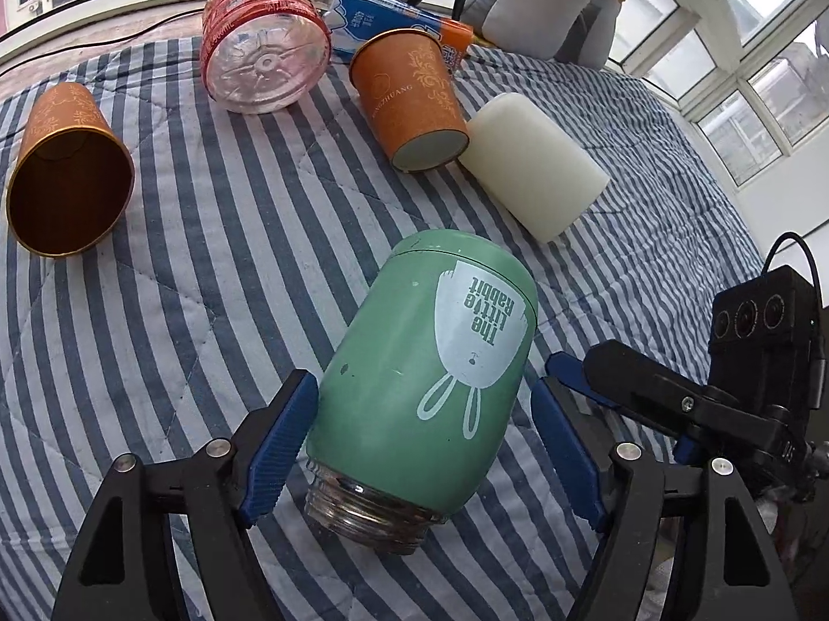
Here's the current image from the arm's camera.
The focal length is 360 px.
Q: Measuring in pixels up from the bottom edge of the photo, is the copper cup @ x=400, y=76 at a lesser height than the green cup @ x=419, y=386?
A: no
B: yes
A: A
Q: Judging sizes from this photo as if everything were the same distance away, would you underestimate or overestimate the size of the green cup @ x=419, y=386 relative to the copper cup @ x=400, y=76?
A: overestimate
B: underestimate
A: A
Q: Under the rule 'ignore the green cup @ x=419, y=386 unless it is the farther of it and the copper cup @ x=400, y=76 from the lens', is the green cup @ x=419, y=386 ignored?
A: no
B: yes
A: B
